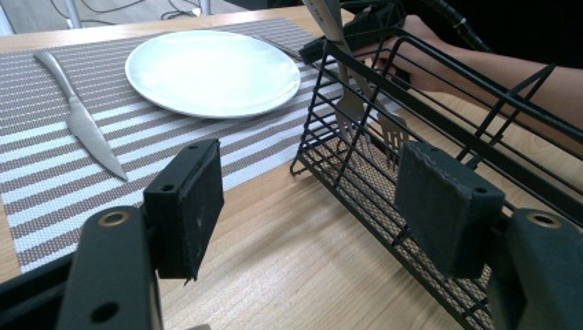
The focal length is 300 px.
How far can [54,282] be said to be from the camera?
0.207ft

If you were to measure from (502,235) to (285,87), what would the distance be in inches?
12.40

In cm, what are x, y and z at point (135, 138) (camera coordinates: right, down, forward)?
(-14.4, -2.4, 27.5)

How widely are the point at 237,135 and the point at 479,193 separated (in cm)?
25.2

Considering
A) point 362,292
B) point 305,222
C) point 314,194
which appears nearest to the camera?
point 362,292

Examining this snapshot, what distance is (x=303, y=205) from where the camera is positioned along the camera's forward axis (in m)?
0.254

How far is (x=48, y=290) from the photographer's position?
61mm

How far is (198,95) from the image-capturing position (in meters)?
0.329

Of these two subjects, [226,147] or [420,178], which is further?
[226,147]

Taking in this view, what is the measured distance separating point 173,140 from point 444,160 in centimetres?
24.9

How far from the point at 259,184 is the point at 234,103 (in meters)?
0.115

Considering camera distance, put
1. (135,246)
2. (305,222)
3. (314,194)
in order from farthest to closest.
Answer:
(314,194)
(305,222)
(135,246)

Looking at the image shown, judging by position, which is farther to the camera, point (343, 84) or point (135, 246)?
point (343, 84)

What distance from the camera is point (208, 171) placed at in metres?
0.088

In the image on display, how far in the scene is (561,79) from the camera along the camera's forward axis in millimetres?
280

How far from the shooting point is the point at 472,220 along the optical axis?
0.073 m

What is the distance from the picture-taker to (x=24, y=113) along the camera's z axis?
273mm

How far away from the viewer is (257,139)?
0.302 metres

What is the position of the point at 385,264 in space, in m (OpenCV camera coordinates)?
(0.073, 0.077, 0.228)

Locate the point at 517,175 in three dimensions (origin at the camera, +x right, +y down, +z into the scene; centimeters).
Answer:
(9.7, 0.5, 12.5)

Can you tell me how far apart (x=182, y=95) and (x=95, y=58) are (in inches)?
5.19

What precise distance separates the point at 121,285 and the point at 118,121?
279 mm
